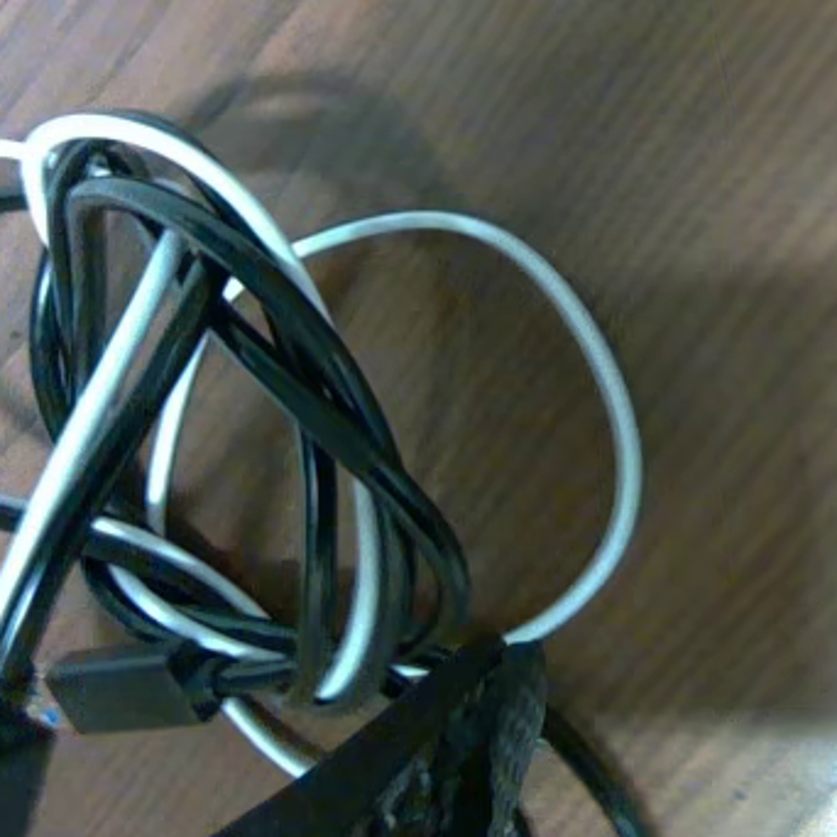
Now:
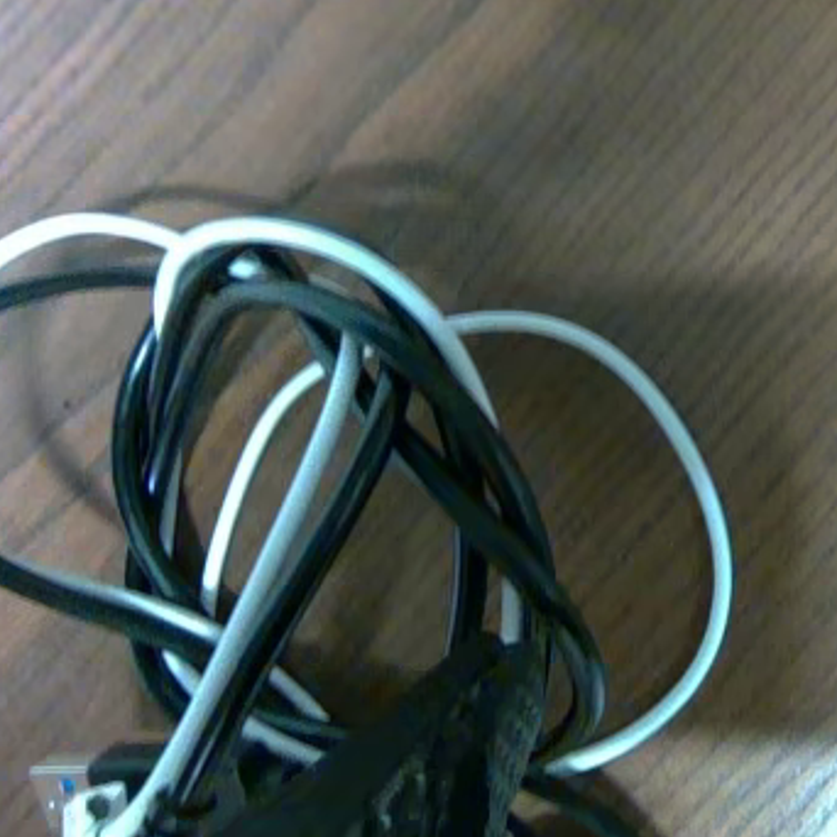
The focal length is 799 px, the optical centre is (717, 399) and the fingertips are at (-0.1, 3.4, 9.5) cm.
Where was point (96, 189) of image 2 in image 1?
[25, 124]
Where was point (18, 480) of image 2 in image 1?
out of view
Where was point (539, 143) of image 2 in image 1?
[440, 46]
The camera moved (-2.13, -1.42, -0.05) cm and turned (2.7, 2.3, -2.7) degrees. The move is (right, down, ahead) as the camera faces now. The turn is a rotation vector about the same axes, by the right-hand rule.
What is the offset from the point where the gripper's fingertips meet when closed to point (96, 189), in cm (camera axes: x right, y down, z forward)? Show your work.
Match in image 1: (25, 124)
Lens distortion: small
Without the rotation = (25, 124) rotated by (-2.7, -2.3, 2.7) degrees = (-8, 123)
Disparity in x = -8 − 96 = -104 px
Pixels from centre = -8 − 717 = -725 px
Depth = (focal length × move right − pixels from centre × move ahead) / disparity = (799 × (-2.13) − (-725) × (-0.05)) / (-104) = (-1701.87 − 36.25) / (-104) = -1738.12 / (-104) = 16.7 cm
Right of the camera ≈ -13.2 cm
Down from the camera ≈ -4.5 cm
From the fingertips = (right, down, depth) − fingertips = (-13.2, -4.5, 16.7) − (-0.1, 3.4, 9.5) = (-13.1, -7.9, 7.2) cm
Between the fingers? no
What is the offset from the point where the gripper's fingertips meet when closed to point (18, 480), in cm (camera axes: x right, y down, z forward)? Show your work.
Match in image 1: out of view, so can't triangulate
Depth ≈ 16.2 cm
Right of the camera ≈ -14.4 cm
Down from the camera ≈ 1.7 cm
From the fingertips = (right, down, depth) − fingertips = (-14.4, 1.7, 16.2) − (-0.1, 3.4, 9.5) = (-14.3, -1.7, 6.7) cm
Between the fingers? no
